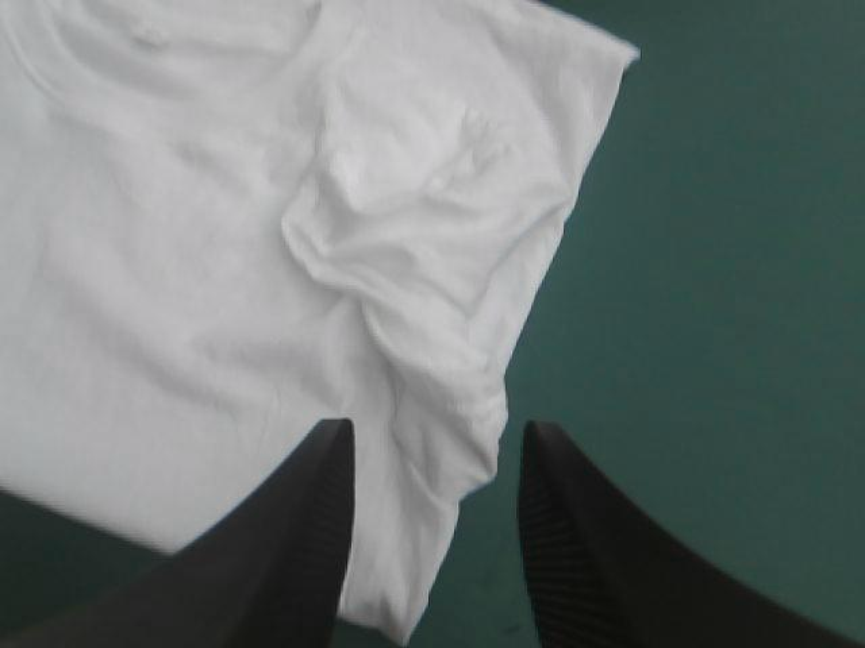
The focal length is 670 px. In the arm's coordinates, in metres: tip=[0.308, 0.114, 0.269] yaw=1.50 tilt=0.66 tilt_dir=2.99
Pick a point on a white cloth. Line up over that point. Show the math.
White cloth: pixel (284, 212)
Where the gripper would land: (403, 482)
Gap right in the picture ≈ -0.060 m
Gap up in the picture ≈ 0.122 m
Picture right, in the arm's axes = (cos(yaw), sin(yaw)) = (cos(1.50), sin(1.50)) = (0.071, 0.997)
Picture up, in the arm's axes = (-sin(yaw), cos(yaw)) = (-0.997, 0.071)
Move = gap right × picture right + gap up × picture up = -0.060 × (0.071, 0.997) + 0.122 × (-0.997, 0.071) = (-0.126, -0.051) m
New position = tip + move = (0.308, 0.114) + (-0.126, -0.051) = (0.182, 0.063) m
Distance to move = √((-0.126)² + (-0.051)²) = 0.136 m
Lined up before the move (within 0.02 m)? 0.136 ≥ 0.02, so no
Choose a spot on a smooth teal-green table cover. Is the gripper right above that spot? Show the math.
Smooth teal-green table cover: pixel (692, 343)
Where the gripper would land: (403, 482)
Gap right in the picture ≈ 0.138 m
Gap up in the picture ≈ 0.068 m
Picture right, in the arm's axes = (cos(yaw), sin(yaw)) = (cos(1.50), sin(1.50)) = (0.071, 0.997)
Picture up, in the arm's axes = (-sin(yaw), cos(yaw)) = (-0.997, 0.071)
Move = gap right × picture right + gap up × picture up = 0.138 × (0.071, 0.997) + 0.068 × (-0.997, 0.071) = (-0.058, 0.142) m
New position = tip + move = (0.308, 0.114) + (-0.058, 0.142) = (0.250, 0.256) m
Distance to move = √((-0.058)² + 0.142²) = 0.153 m
Lined up (within 0.02 m)? 0.153 ≥ 0.02, so no
